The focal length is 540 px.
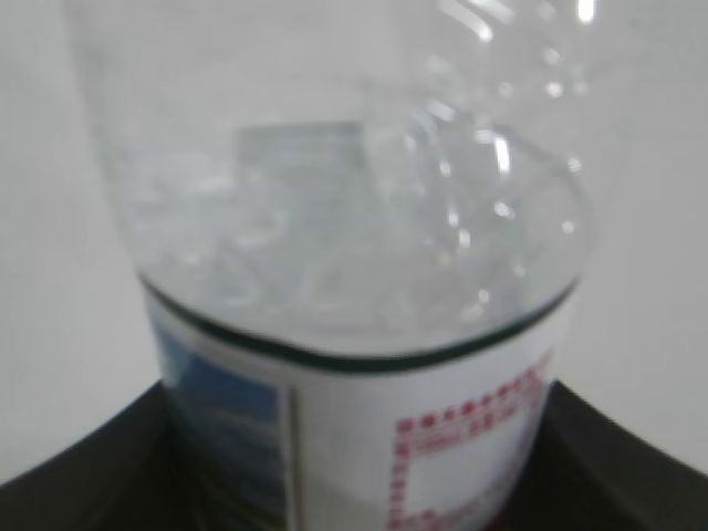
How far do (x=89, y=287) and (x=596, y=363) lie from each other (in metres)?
0.359

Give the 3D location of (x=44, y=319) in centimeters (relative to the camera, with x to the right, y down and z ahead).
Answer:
(-19.7, 4.7, 34.6)

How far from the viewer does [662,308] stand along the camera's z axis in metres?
0.367

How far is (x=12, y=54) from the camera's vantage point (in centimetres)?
34.7

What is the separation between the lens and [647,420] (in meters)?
0.367

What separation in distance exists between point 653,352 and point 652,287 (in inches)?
1.72

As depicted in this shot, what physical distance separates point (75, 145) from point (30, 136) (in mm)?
39

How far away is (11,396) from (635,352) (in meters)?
0.393

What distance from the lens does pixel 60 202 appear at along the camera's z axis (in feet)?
1.219

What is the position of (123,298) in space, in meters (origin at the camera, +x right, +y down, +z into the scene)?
(-0.178, 0.040, 0.416)

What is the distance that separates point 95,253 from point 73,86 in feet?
0.402

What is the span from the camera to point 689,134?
0.371m

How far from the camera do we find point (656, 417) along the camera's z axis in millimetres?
365

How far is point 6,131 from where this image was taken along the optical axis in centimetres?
34.0

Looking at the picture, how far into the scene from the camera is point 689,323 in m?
0.364

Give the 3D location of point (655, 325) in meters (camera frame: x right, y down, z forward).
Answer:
(0.201, 0.054, 0.367)

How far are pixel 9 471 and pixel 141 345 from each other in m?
0.132

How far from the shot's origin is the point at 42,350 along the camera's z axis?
1.121 ft
